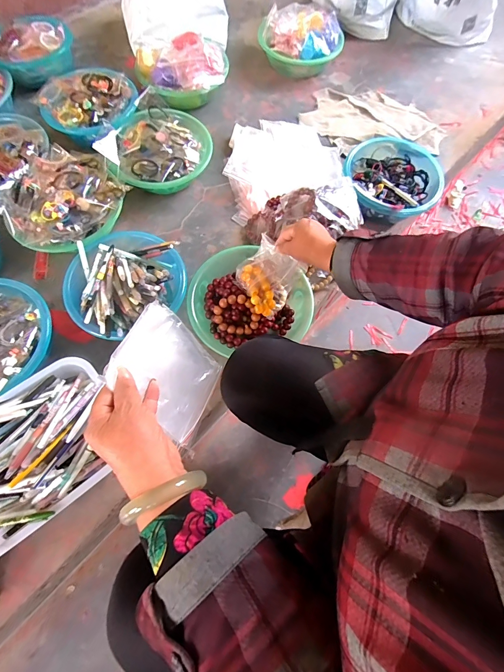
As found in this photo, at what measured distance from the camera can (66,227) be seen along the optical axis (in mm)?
632

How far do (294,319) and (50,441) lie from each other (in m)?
0.47

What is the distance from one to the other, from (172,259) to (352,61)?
919 mm

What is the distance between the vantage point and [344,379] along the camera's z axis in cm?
37.7

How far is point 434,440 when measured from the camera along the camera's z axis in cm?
20.4

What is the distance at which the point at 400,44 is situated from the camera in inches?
40.79

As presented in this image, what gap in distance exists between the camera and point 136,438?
0.894 ft

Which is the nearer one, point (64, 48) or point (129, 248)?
point (129, 248)

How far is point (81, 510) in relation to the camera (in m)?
0.52

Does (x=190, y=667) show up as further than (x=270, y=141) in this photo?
No

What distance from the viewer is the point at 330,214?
2.035ft

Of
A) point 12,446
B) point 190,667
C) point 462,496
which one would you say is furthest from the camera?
point 12,446

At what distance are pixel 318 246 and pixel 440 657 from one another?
450mm

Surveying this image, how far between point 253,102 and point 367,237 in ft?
2.40

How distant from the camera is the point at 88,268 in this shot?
24.50 inches

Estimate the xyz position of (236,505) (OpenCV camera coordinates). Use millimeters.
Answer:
(-34, 380, 715)

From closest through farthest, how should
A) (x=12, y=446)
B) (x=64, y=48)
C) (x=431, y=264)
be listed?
(x=431, y=264)
(x=12, y=446)
(x=64, y=48)

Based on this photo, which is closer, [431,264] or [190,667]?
[190,667]

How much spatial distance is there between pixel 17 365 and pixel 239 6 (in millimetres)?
1351

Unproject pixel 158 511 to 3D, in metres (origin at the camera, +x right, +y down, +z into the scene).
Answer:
(-0.072, 0.136, 0.248)

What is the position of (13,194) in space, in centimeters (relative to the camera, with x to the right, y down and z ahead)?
(-48.0, -28.5, 64.4)

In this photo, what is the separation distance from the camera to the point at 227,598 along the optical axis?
0.23m

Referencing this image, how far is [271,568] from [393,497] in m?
0.12
